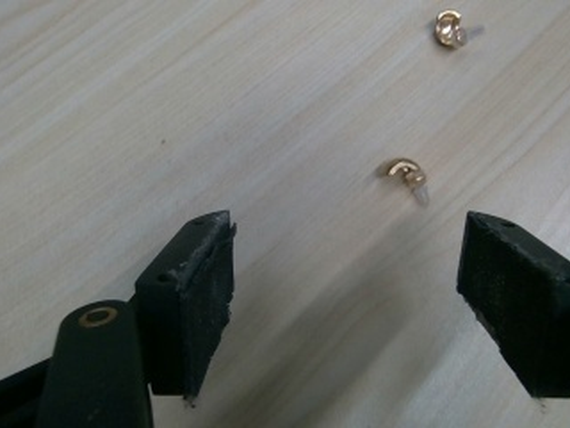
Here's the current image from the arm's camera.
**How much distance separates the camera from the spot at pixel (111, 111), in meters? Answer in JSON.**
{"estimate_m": 0.137}

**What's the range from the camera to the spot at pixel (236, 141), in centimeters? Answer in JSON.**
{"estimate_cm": 13.4}

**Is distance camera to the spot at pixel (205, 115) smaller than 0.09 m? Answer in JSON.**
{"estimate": false}

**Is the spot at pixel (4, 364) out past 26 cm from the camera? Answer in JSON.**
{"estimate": false}

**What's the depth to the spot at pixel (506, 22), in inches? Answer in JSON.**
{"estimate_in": 5.7}

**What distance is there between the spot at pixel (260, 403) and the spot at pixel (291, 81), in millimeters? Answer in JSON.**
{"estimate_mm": 107}

